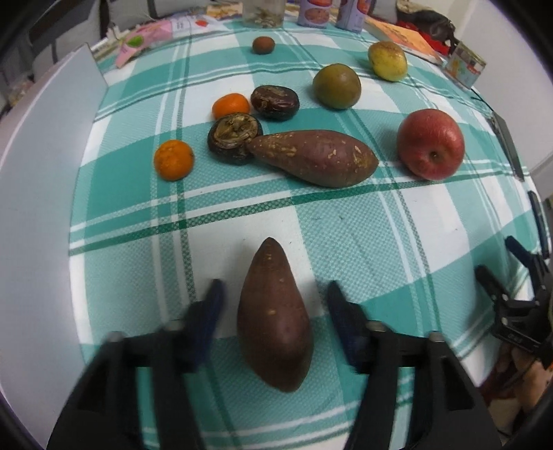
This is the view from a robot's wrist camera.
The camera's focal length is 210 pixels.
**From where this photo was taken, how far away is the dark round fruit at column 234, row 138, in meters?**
~0.139 meters.

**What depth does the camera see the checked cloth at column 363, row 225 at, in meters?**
~0.147 meters.

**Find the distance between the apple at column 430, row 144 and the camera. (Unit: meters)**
~0.126 meters.

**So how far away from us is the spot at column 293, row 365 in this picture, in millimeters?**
~87 millimeters.

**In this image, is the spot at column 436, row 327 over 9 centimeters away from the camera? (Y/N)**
Y.

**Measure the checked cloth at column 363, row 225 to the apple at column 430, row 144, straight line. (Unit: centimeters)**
~9.1 centimeters.

